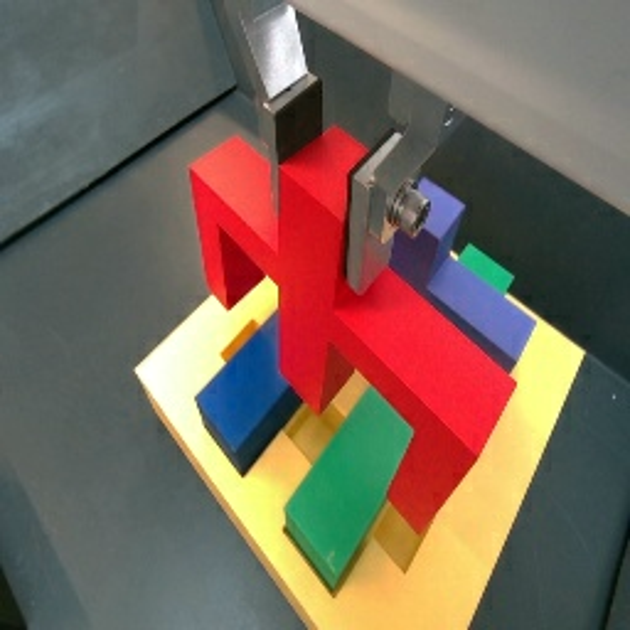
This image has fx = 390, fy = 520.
* **estimated depth of the spot at pixel column 262, row 308:** 29.1 centimeters.
* **estimated depth of the spot at pixel column 247, row 23:** 11.3 centimeters.
* **estimated depth of the spot at pixel column 82, row 242:** 39.3 centimeters.
* **estimated depth of the spot at pixel column 611, row 274:** 30.8 centimeters.
* **estimated depth of the spot at pixel column 97, row 276:** 37.2 centimeters.
* **estimated depth of the spot at pixel column 252, row 392:** 22.9 centimeters.
